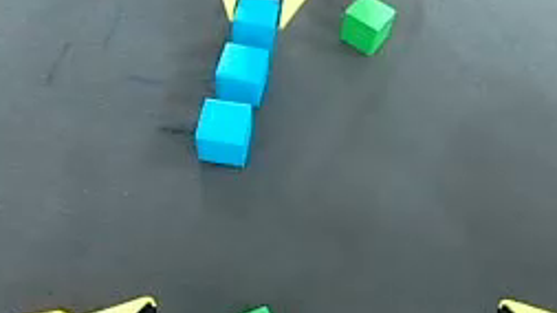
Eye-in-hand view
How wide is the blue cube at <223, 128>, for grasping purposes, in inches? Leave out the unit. 1.3
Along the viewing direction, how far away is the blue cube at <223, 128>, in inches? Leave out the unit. 11.0
